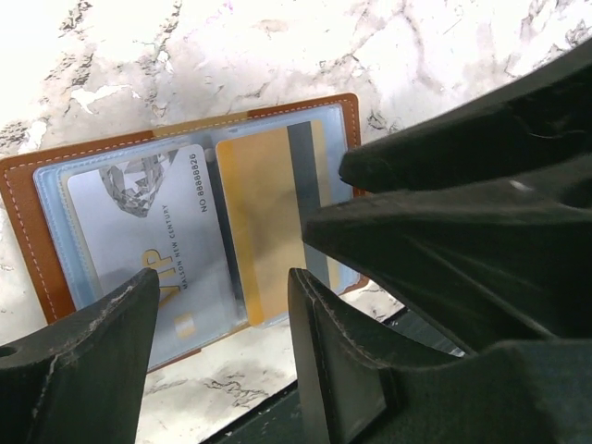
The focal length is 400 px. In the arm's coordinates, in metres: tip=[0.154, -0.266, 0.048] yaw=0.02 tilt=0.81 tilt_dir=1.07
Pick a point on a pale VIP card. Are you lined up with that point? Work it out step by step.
Pale VIP card: pixel (143, 198)
Going straight down, the gripper lands at: (196, 258)
Error right in the image: about -0.021 m
Error up in the image: about 0.027 m
Image right, in the arm's axes = (cos(yaw), sin(yaw)) = (cos(0.02), sin(0.02)) = (1.000, 0.020)
Image up, in the arm's axes = (-sin(yaw), cos(yaw)) = (-0.020, 1.000)
Move = error right * image right + error up * image up = -0.021 * (1.000, 0.020) + 0.027 * (-0.020, 1.000) = (-0.022, 0.027) m
Target = tip + move = (0.154, -0.266) + (-0.022, 0.027) = (0.132, -0.239) m
Length of the move = sqrt((-0.022)^2 + 0.027^2) = 0.035 m
Lined up (within 0.02 m)? 0.035 >= 0.02, so no
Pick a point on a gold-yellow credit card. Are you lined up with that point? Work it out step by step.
Gold-yellow credit card: pixel (274, 171)
Going straight down, the gripper lands at: (196, 258)
Error right in the image: about 0.036 m
Error up in the image: about 0.037 m
Image right, in the arm's axes = (cos(yaw), sin(yaw)) = (cos(0.02), sin(0.02)) = (1.000, 0.020)
Image up, in the arm's axes = (-sin(yaw), cos(yaw)) = (-0.020, 1.000)
Move = error right * image right + error up * image up = 0.036 * (1.000, 0.020) + 0.037 * (-0.020, 1.000) = (0.035, 0.038) m
Target = tip + move = (0.154, -0.266) + (0.035, 0.038) = (0.189, -0.228) m
Length of the move = sqrt(0.035^2 + 0.038^2) = 0.052 m
Lined up (within 0.02 m)? 0.052 >= 0.02, so no
